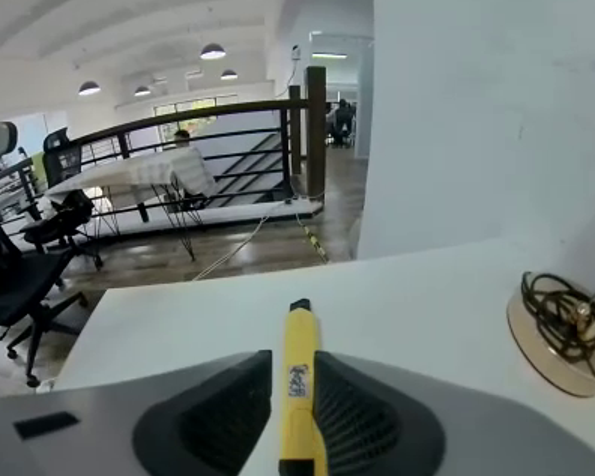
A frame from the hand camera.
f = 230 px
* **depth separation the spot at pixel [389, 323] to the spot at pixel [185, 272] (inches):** 52.5
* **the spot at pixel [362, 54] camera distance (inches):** 141.1
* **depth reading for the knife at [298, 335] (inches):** 7.0
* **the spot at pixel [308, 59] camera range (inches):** 137.9
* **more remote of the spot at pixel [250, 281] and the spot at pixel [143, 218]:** spot at pixel [143, 218]
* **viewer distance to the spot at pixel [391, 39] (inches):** 19.7
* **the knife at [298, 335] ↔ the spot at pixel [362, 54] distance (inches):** 200.9
